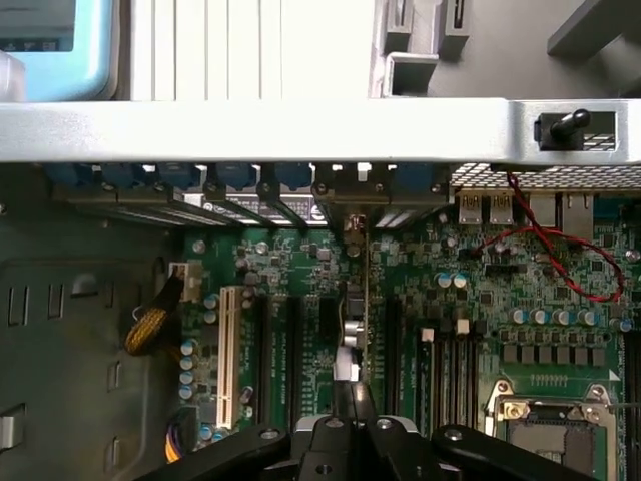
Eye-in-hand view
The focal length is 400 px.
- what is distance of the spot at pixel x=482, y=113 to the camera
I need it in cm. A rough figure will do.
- 10cm
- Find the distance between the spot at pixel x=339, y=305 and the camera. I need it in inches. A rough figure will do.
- 10in
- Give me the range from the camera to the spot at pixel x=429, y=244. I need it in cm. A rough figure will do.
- 25cm
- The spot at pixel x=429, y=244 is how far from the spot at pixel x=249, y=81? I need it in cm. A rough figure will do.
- 17cm
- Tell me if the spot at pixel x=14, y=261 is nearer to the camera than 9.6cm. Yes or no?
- no
